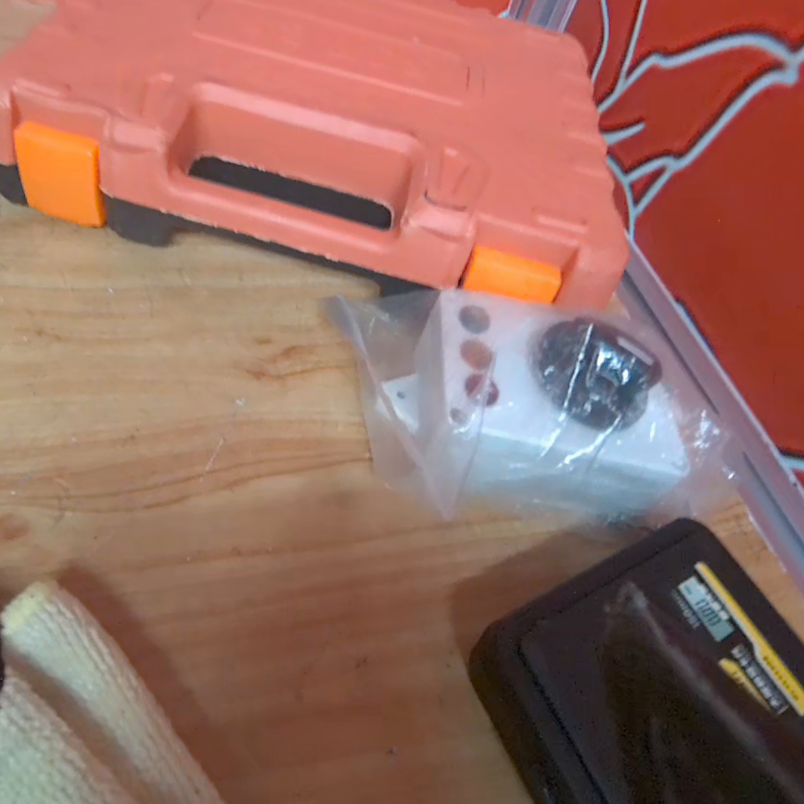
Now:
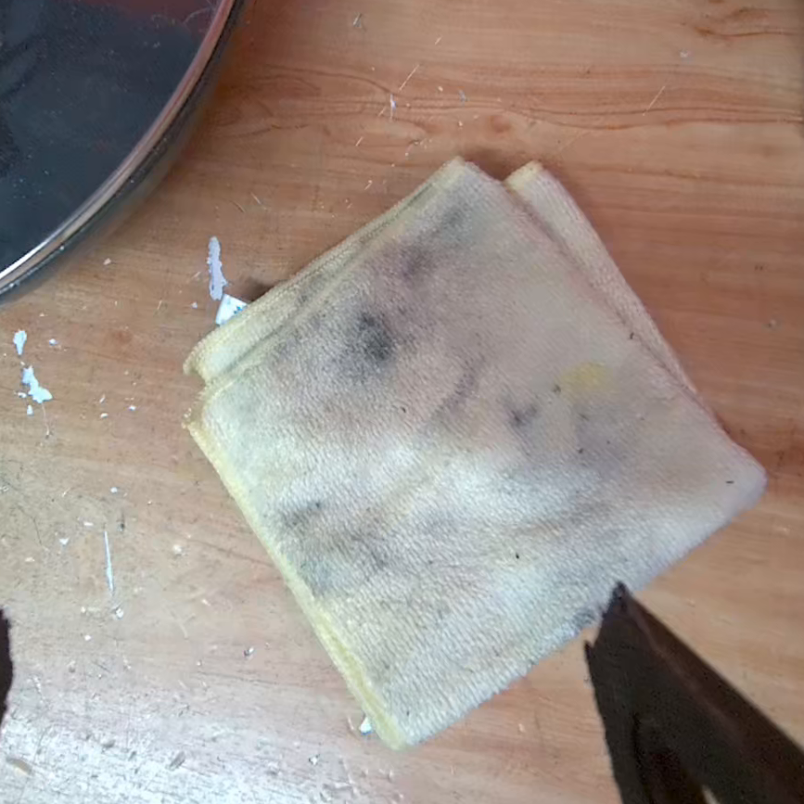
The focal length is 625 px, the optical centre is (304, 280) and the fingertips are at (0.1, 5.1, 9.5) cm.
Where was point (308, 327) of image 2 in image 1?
out of view
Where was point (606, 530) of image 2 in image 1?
out of view
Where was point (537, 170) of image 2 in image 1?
[43, 594]
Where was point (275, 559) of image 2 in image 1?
out of view
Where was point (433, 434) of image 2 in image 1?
out of view
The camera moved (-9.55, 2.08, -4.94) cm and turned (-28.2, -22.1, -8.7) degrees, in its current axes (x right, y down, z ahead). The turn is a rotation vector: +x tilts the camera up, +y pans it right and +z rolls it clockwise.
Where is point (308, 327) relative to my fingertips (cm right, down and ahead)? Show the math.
In image 1: out of view, so can't triangulate
Estimated depth ≈ 24.1 cm
Right of the camera = (x − centre x) × depth ÷ focal length = (308 − 304) × 24.1 ÷ 625 = 0.2 cm
Down from the camera = (y − centre y) × depth ÷ focal length = (327 − 280) × 24.1 ÷ 625 = 1.8 cm
From the fingertips = (right, down, depth) − fingertips = (0.2, 1.8, 24.1) − (0.1, 5.1, 9.5) = (0.1, -3.3, 14.6) cm
Between the fingers? no
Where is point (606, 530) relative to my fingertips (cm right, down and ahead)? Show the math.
In image 1: out of view, so can't triangulate
Estimated depth ≈ 21.8 cm
Right of the camera ≈ 10.6 cm
Down from the camera ≈ 8.2 cm
From the fingertips = (right, down, depth) − fingertips = (10.6, 8.2, 21.8) − (0.1, 5.1, 9.5) = (10.5, 3.1, 12.3) cm
Between the fingers? no
